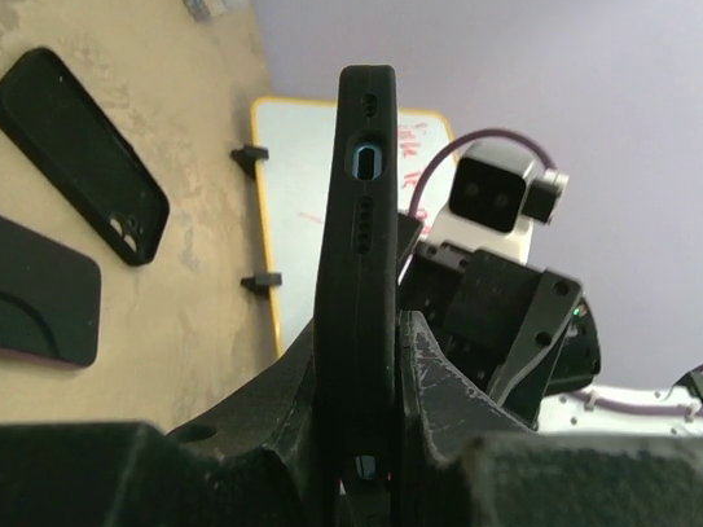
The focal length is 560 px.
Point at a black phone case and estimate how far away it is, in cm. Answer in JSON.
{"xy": [44, 110], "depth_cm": 34.7}
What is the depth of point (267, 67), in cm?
84.5
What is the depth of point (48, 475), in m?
0.03
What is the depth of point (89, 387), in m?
0.34
